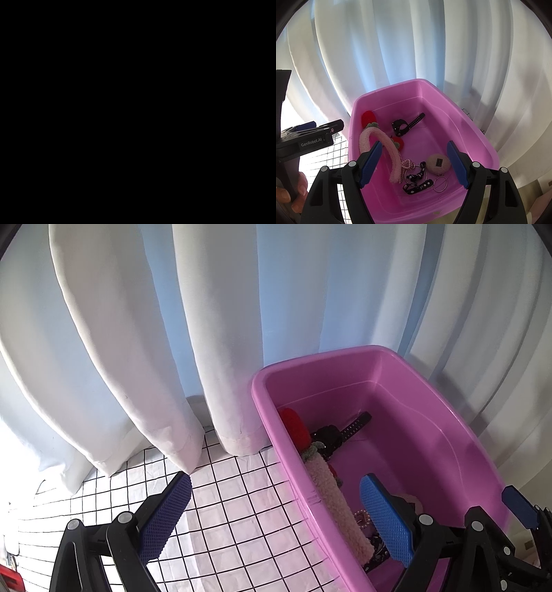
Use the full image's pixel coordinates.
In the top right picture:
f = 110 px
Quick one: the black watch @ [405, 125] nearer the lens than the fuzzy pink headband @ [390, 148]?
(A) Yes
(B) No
(B)
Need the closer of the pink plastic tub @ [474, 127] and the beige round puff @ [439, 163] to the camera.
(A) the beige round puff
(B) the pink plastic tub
(B)
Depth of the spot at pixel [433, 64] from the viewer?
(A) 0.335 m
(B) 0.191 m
(A)
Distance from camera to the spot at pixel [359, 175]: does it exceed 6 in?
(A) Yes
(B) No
(B)
